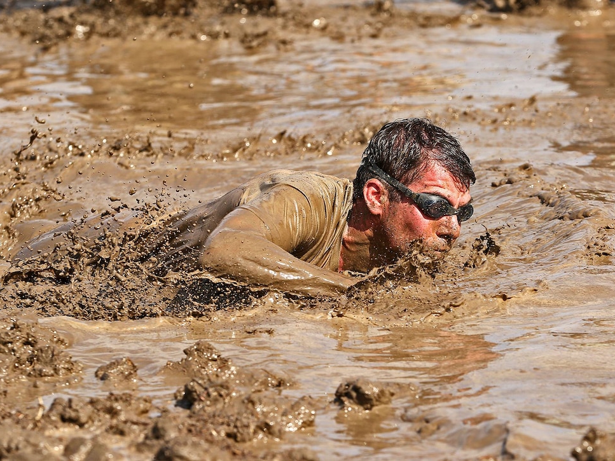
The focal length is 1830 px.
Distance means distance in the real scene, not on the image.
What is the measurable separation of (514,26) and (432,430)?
21.9 meters

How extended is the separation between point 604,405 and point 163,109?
12720 mm

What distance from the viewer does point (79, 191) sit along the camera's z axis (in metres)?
14.0

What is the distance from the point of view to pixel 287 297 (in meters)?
8.87

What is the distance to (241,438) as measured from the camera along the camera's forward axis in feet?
20.0

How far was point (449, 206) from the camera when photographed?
9.52m

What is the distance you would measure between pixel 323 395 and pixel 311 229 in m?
2.76

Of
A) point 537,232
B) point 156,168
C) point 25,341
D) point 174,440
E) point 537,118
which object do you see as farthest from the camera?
point 537,118

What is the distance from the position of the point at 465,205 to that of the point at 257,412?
3.61 m

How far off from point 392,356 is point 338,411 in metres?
1.08

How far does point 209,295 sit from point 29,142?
623cm

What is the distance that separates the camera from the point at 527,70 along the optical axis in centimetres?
2215

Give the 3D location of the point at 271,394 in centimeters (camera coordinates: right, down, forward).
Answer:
(-13, 61, 678)

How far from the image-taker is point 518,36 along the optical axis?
1032 inches

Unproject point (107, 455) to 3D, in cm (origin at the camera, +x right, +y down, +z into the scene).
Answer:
(-63, 71, 574)

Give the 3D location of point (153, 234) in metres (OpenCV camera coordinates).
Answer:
(-0.87, 0.02, 10.34)

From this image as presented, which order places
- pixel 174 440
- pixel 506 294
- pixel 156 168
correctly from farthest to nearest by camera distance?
pixel 156 168
pixel 506 294
pixel 174 440

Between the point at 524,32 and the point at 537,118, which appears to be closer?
the point at 537,118

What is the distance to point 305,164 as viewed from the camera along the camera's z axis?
15.4m

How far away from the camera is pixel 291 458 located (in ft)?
19.1

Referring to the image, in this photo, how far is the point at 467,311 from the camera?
8848mm

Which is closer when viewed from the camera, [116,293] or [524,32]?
[116,293]
